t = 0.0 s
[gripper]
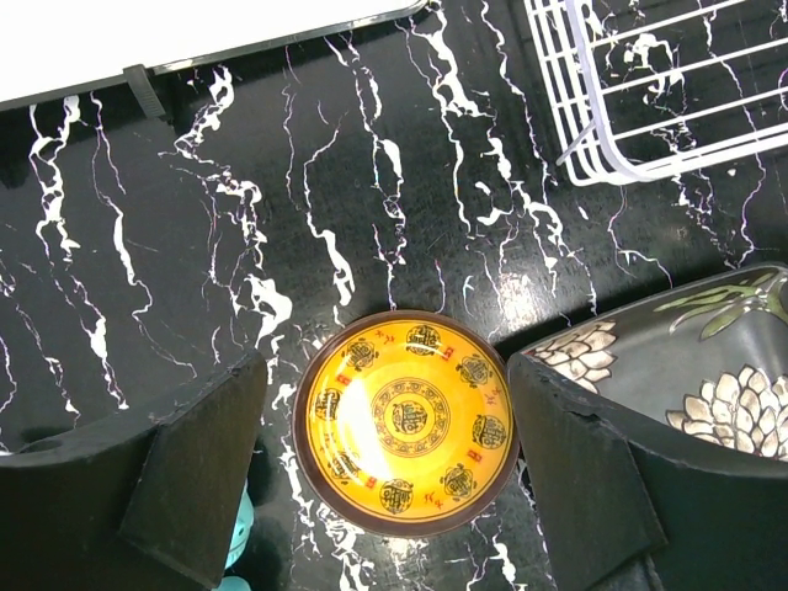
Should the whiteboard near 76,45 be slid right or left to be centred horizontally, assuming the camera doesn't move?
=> Right.
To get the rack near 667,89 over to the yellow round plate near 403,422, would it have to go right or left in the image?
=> Left.
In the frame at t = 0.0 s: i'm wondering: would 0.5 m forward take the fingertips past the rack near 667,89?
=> Yes.
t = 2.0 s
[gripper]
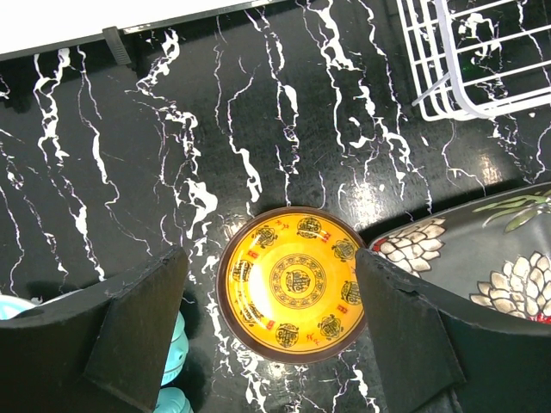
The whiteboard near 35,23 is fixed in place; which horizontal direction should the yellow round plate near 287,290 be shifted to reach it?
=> Left.
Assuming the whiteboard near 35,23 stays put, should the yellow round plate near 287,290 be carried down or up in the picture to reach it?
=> Up.
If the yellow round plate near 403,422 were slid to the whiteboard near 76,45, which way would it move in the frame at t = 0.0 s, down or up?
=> Up.
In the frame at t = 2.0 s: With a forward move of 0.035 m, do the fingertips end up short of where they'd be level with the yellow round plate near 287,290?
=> Yes.
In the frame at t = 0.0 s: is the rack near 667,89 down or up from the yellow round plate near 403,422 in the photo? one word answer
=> Up.
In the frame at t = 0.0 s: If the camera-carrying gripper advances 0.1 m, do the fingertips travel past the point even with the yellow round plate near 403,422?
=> Yes.
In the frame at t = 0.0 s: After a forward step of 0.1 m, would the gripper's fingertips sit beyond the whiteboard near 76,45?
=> No.
